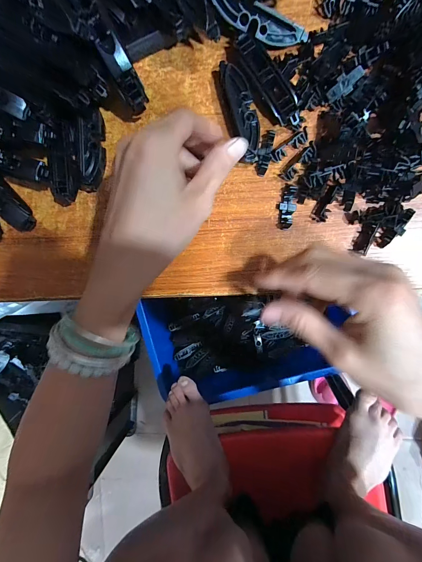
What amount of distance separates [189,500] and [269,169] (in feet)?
1.134

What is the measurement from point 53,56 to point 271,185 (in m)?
0.184

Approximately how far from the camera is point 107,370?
0.193m

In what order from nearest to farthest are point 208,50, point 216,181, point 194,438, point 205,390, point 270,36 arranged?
point 216,181, point 270,36, point 208,50, point 194,438, point 205,390

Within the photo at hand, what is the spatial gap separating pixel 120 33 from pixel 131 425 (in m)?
0.939

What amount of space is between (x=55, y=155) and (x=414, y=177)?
28.1 cm

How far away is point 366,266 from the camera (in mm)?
148

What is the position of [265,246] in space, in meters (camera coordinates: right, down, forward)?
(0.047, -0.029, 0.227)

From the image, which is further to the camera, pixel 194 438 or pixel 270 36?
pixel 194 438

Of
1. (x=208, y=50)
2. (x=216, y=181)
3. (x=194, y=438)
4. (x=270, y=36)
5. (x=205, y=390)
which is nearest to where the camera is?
(x=216, y=181)

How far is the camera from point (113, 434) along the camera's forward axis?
75.1cm

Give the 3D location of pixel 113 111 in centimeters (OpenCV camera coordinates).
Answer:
(-8.7, -15.0, 23.8)

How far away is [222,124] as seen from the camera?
0.745ft

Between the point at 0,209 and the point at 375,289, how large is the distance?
289 millimetres

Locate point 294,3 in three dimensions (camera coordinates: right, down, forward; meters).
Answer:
(0.067, -0.225, 0.216)

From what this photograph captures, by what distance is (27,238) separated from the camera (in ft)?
0.816

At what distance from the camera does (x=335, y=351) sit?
15.3cm

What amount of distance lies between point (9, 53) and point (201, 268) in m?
0.215

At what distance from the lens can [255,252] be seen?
0.228 metres

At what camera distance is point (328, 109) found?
0.213 metres

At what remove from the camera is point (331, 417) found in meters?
0.497

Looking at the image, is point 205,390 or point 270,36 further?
point 205,390

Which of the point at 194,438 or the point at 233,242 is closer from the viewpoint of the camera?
the point at 233,242
